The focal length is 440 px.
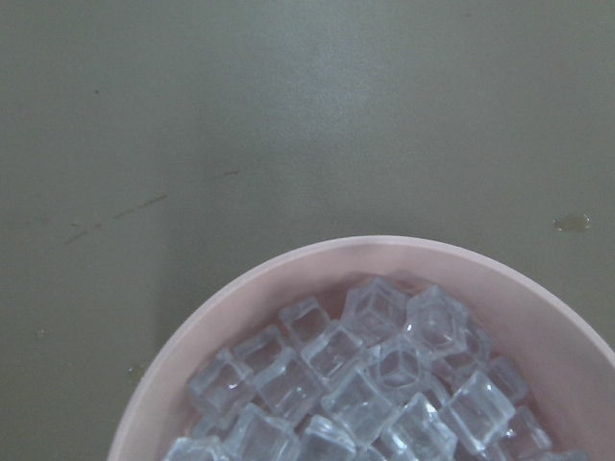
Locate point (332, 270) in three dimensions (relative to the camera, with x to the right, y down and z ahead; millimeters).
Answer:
(10, 18, 191)

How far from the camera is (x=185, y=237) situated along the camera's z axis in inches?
11.08

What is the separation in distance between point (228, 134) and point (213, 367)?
6.34 inches

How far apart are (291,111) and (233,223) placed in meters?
0.086

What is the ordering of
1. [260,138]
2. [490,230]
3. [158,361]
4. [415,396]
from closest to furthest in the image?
[158,361]
[415,396]
[490,230]
[260,138]

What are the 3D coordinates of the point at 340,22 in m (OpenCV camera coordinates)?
(0.023, -0.148, 0.318)

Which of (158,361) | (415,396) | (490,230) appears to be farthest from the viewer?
(490,230)

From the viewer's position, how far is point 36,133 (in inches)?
11.97

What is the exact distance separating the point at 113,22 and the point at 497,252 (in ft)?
1.021

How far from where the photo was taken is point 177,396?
18.7 cm

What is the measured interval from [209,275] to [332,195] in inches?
3.65

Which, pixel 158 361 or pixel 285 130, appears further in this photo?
pixel 285 130

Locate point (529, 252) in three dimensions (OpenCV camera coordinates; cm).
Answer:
(13.5, 1.4, 27.1)

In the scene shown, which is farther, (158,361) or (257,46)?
(257,46)

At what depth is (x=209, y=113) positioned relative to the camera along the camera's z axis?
0.993 feet

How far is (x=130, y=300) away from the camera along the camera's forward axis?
0.272 m

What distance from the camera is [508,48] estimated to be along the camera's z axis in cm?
30.7

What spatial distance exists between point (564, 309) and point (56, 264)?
0.279 m

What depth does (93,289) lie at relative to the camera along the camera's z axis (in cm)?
27.5

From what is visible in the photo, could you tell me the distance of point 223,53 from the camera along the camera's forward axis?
315mm

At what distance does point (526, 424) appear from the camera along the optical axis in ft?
0.637

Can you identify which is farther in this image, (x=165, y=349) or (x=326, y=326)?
(x=326, y=326)

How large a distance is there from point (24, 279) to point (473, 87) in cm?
31.7
